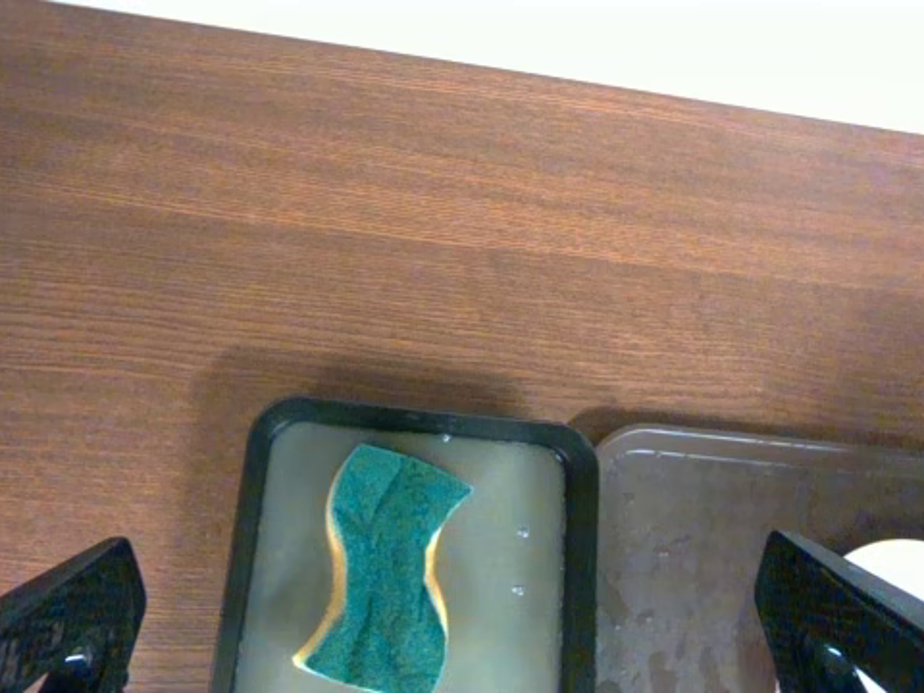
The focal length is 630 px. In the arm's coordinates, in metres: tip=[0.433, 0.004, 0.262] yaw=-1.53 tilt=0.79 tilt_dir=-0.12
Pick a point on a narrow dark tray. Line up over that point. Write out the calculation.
Narrow dark tray: at (295, 410)
Spot straight below the gripper: (378, 557)
Offset right in the picture ≈ -0.049 m
Offset up in the picture ≈ 0.077 m
Picture right, in the arm's axes = (cos(yaw), sin(yaw)) = (cos(-1.53), sin(-1.53)) = (0.041, -0.999)
Picture up, in the arm's axes = (-sin(yaw), cos(yaw)) = (0.999, 0.041)
Move = offset right × picture right + offset up × picture up = -0.049 × (0.041, -0.999) + 0.077 × (0.999, 0.041) = (0.075, 0.052) m
Target = tip + move = (0.433, 0.004) + (0.075, 0.052) = (0.508, 0.056) m
Length of the move = √(0.075² + 0.052²) = 0.091 m
Lined up to begin with (within 0.02 m)? 0.091 ≥ 0.02, so no
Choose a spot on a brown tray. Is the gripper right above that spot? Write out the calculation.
Brown tray: at (703, 487)
Spot straight below the gripper: (378, 557)
Offset right in the picture ≈ 0.202 m
Offset up in the picture ≈ 0.043 m
Picture right, in the arm's axes = (cos(yaw), sin(yaw)) = (cos(-1.53), sin(-1.53)) = (0.041, -0.999)
Picture up, in the arm's axes = (-sin(yaw), cos(yaw)) = (0.999, 0.041)
Move = offset right × picture right + offset up × picture up = 0.202 × (0.041, -0.999) + 0.043 × (0.999, 0.041) = (0.051, -0.200) m
Target = tip + move = (0.433, 0.004) + (0.051, -0.200) = (0.484, -0.196) m
Length of the move = √(0.051² + (-0.200)²) = 0.206 m
Lined up (within 0.02 m)? 0.206 ≥ 0.02, so no
